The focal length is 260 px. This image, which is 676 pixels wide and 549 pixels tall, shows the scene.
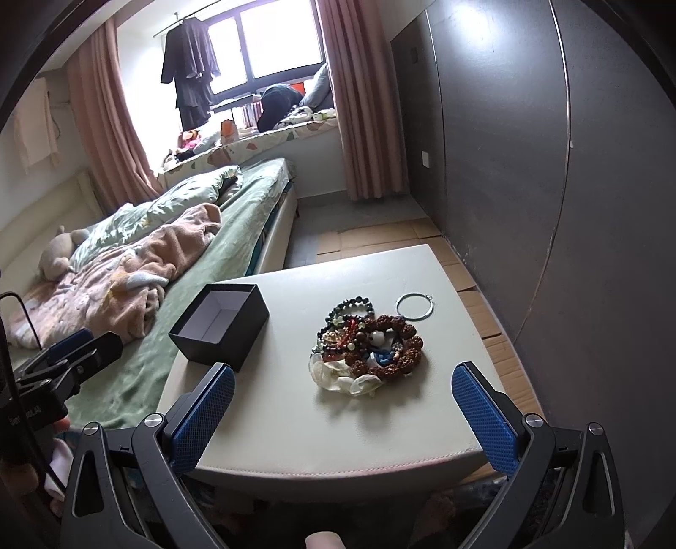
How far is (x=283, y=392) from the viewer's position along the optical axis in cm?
27.7

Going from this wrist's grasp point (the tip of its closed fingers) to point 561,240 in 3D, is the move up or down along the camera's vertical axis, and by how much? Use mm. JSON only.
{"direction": "up", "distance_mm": 152}

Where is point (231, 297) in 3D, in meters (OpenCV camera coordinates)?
(-0.174, 0.010, 0.383)

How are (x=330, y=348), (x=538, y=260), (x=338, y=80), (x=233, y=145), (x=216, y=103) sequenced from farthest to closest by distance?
1. (x=216, y=103)
2. (x=233, y=145)
3. (x=338, y=80)
4. (x=538, y=260)
5. (x=330, y=348)

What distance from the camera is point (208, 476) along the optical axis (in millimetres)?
215

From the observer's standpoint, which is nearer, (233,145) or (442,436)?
(442,436)

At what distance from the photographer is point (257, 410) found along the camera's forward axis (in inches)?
10.28

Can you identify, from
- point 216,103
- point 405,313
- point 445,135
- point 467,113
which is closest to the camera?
point 405,313

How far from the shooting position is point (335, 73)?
3.712ft

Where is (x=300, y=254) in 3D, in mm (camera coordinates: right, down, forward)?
(-223, -198, 1374)

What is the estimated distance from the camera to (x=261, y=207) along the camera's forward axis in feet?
3.067

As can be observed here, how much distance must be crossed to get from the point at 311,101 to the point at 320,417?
1.996 meters

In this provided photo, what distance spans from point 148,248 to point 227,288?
370 mm

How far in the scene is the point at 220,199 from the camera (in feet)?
2.997

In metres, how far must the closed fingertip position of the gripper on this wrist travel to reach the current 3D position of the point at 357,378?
0.149

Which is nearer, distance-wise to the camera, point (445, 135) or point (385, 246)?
point (445, 135)

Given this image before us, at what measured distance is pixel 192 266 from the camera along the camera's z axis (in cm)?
56.6

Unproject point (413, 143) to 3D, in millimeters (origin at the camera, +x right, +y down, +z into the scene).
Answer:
(441, -907, 1372)

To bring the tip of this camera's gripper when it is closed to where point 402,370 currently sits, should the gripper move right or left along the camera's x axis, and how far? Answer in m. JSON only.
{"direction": "right", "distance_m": 0.061}

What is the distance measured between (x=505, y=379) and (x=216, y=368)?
79.0 cm

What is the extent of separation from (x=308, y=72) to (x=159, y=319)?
2.625m

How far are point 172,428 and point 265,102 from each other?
2204mm

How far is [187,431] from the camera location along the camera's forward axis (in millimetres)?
63

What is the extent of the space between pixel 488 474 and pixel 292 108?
244.4 centimetres

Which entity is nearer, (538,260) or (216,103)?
(538,260)

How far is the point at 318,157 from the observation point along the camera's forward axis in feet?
5.337

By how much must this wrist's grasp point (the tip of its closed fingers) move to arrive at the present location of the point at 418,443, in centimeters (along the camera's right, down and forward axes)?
(6.9, 10.4, 7.4)
